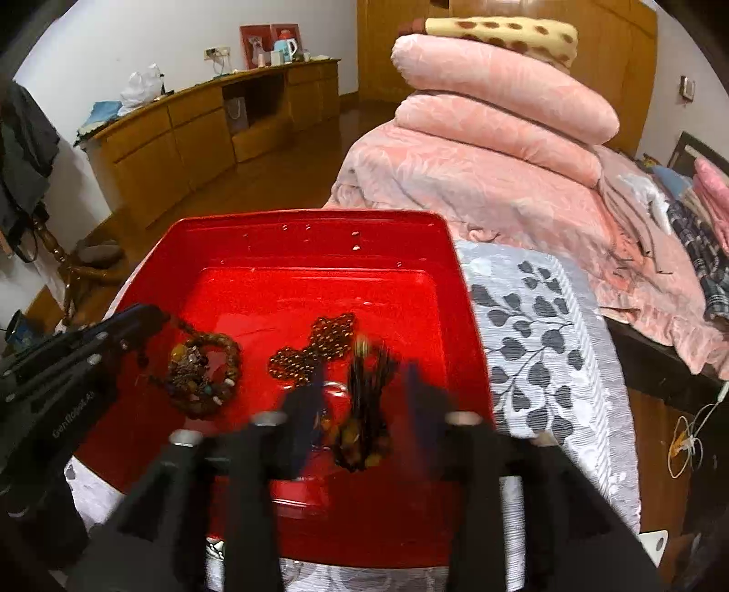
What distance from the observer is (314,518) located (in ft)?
0.429

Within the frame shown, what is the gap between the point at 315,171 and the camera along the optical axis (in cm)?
149.2

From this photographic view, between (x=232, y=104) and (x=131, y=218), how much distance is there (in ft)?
2.994

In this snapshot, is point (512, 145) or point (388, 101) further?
point (388, 101)

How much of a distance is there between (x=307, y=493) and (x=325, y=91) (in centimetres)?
265.9

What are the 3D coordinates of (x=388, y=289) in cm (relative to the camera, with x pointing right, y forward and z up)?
(2.0, 24.9, 0.8)

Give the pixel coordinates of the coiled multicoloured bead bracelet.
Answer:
(203,378)

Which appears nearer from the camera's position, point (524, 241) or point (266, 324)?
point (266, 324)

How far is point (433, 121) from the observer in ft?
2.096

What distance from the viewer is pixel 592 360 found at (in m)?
0.194

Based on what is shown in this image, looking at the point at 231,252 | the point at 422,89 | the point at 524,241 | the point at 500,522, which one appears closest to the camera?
the point at 500,522

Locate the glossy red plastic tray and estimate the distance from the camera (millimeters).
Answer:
(310, 219), 223 millimeters

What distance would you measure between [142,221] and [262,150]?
3.098 ft

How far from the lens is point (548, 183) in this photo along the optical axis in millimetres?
559

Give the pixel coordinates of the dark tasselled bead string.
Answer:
[365,428]

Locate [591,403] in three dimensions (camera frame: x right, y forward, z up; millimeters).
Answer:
(192, 168, -89)

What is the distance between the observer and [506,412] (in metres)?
0.174

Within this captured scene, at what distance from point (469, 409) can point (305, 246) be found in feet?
0.616

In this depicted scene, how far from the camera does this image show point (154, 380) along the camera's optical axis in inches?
6.94

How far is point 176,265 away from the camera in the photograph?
0.727 ft
